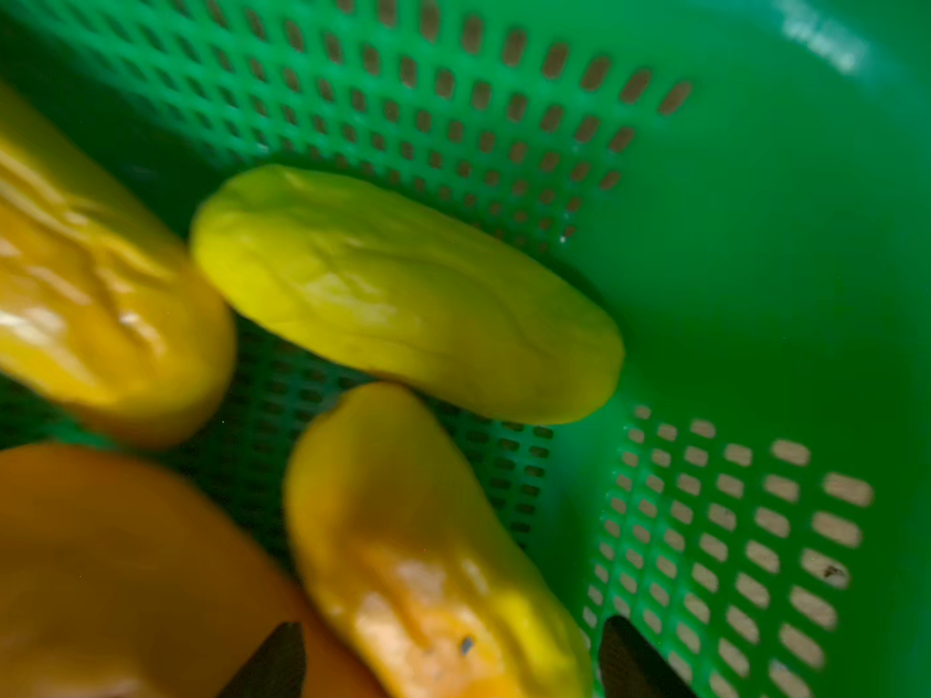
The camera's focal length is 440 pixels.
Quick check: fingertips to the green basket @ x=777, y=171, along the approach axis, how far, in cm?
2.4 cm.
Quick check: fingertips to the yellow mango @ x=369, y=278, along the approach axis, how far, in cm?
6.0 cm.
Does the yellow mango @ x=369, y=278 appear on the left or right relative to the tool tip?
Left.
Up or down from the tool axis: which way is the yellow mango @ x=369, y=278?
Up.
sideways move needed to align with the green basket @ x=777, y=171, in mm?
Right 59 mm.
